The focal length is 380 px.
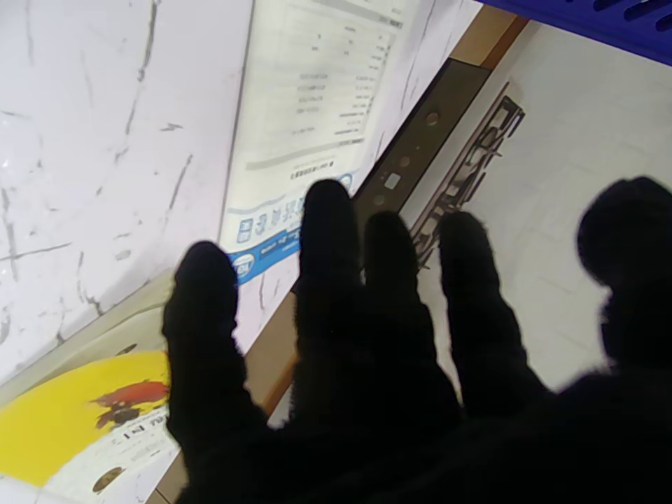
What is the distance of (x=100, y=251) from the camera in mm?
235

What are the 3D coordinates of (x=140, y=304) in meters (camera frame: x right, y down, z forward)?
(-0.140, 0.038, 0.286)

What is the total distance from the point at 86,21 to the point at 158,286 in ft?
0.579

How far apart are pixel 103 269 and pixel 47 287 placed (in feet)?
0.103

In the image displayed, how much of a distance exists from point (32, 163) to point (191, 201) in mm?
102

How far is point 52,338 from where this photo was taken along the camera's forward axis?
23.6 centimetres

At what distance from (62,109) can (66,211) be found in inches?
2.05

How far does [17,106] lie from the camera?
164mm

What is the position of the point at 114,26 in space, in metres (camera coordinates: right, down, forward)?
(-0.099, -0.102, 0.179)

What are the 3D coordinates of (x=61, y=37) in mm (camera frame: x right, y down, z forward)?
(-112, -89, 164)

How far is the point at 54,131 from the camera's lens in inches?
7.12

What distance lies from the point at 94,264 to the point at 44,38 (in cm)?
12.3

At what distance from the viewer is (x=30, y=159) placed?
179mm

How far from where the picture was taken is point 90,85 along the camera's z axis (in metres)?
0.183

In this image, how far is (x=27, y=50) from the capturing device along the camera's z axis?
6.17 inches

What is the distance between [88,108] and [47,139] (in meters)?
0.023

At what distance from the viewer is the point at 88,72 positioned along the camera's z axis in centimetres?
18.0

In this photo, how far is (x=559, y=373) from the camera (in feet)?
1.750
